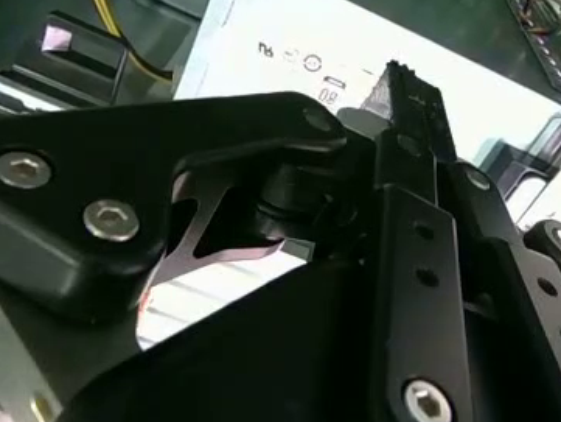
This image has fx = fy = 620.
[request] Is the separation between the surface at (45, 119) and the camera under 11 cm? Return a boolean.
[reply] true
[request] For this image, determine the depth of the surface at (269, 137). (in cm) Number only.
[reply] 10.9
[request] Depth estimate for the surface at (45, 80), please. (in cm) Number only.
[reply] 23.6
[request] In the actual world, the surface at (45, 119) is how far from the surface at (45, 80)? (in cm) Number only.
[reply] 15.9
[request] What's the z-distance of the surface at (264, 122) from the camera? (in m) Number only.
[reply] 0.111
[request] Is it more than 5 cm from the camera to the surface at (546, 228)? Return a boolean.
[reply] true
